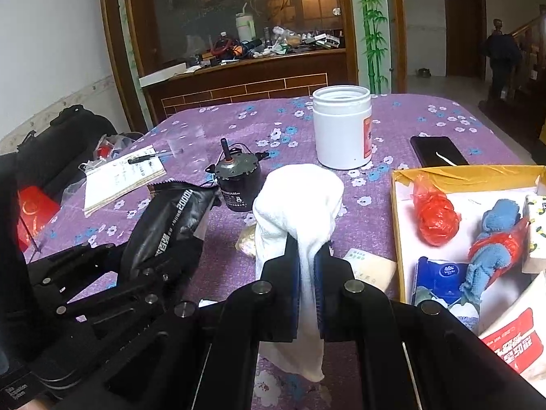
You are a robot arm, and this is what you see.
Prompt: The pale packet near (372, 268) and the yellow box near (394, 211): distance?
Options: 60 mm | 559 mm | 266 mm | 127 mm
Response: 60 mm

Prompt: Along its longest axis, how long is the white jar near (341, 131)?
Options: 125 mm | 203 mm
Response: 125 mm

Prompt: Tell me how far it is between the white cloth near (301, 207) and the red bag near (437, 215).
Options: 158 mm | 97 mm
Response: 158 mm

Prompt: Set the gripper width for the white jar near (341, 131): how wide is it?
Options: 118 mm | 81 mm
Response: 81 mm

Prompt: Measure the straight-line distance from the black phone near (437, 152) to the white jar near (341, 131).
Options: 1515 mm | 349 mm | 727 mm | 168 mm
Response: 168 mm

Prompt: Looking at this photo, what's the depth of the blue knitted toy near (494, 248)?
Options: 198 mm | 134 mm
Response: 134 mm

